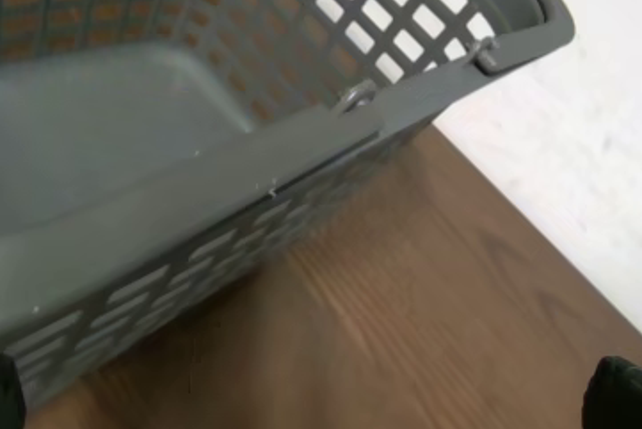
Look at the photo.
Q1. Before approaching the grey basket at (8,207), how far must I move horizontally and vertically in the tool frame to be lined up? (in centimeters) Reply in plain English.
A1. It's 19.3 centimeters left and 10.5 centimeters down.

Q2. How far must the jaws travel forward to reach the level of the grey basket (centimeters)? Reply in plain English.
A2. 25.6 centimeters.

